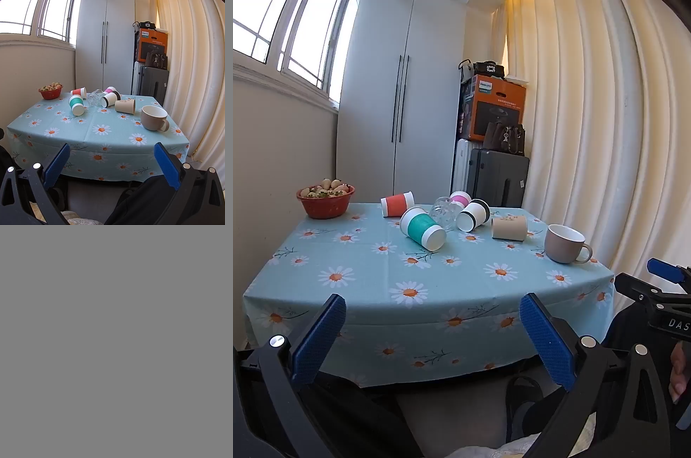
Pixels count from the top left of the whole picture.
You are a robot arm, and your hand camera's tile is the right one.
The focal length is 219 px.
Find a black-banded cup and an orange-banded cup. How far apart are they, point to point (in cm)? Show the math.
Black-banded cup: pixel (473, 215), depth ≈ 56.8 cm
Orange-banded cup: pixel (397, 203), depth ≈ 61.5 cm
Difference in the image plane ≈ 21.1 cm
Depth difference = 61.5 - 56.8 = 4.7 cm
Distance = sqrt(difference in the image plane^2 + depth difference^2) = sqrt(21.1^2 + 4.7^2) = 21.6 cm
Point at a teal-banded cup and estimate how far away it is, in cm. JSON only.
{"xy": [423, 228], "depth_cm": 45.6}
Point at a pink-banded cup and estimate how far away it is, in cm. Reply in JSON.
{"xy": [460, 199], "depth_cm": 66.5}
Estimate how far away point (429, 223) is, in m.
0.459
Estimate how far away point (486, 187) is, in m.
1.473
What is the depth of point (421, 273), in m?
0.390
